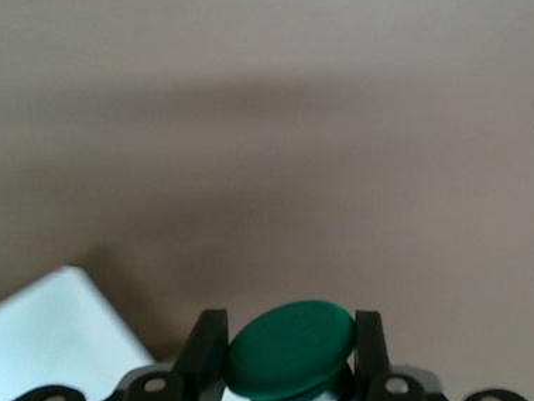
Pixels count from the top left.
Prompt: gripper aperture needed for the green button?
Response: 3.7cm

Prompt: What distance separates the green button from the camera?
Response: 14.6cm

